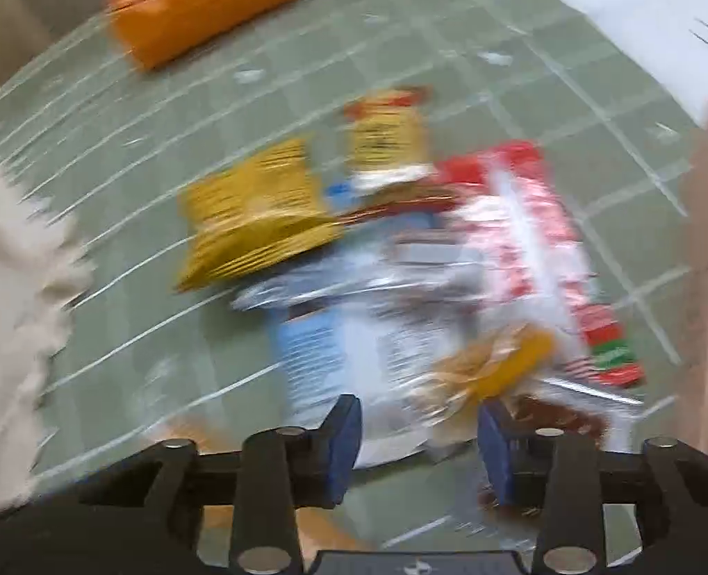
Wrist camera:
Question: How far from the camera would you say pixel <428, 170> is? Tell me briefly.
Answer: Maybe 236 mm.

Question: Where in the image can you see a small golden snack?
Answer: <495, 366>

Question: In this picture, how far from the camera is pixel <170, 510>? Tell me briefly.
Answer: 68 mm.

